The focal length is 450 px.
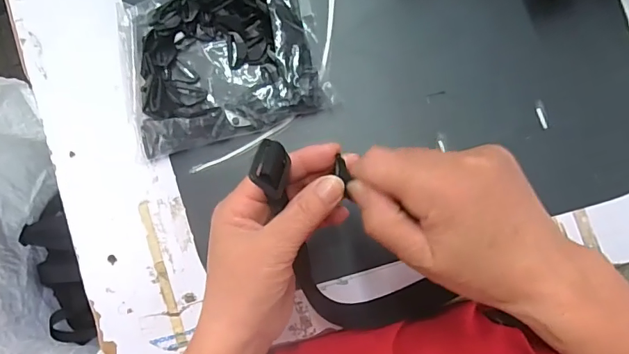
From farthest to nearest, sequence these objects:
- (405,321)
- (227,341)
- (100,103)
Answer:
(100,103)
(405,321)
(227,341)

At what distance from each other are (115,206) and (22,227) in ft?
1.187

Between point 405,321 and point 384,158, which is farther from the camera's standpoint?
point 405,321

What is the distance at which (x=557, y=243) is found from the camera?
25.8cm

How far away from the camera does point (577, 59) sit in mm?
388

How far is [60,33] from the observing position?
401 mm

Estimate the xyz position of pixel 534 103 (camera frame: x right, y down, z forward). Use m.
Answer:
(0.171, -0.057, 0.389)

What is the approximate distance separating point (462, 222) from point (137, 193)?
0.914ft

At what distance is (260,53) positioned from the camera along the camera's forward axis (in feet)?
1.279

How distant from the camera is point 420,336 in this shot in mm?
342

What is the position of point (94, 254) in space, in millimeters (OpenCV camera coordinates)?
(-204, 72, 387)

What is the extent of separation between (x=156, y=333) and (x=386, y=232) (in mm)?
248

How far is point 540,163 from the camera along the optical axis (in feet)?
1.269

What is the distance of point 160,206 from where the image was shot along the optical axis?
390mm

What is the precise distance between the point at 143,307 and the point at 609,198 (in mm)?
391

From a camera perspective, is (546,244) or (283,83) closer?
(546,244)

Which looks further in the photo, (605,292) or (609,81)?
(609,81)

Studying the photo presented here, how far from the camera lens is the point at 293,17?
1.252ft

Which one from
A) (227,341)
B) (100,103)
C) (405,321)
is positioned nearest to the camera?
(227,341)

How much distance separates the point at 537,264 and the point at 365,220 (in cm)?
8.8

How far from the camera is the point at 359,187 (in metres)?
0.259

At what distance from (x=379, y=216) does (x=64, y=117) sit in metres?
0.312

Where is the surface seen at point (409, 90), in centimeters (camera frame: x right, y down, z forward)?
(7.6, -7.1, 39.7)
